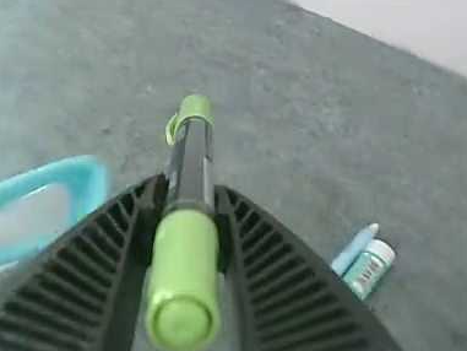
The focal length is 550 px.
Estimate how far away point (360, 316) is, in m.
0.089
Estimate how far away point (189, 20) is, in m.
0.527
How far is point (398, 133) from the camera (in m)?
0.469
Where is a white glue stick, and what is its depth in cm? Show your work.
Position in the image: (374, 262)
Edges: (357, 259), (381, 276)
Size in the image = √((381 − 357)² + (276 − 259)²) = 29 px
Physical size ≈ 1.9 cm
Depth = focal length × physical size ÷ size in the image = 550 × 1.9 ÷ 29 = 36.0 cm
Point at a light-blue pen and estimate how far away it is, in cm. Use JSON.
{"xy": [365, 236], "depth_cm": 40.6}
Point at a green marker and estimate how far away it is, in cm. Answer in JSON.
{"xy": [183, 313], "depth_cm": 9.6}
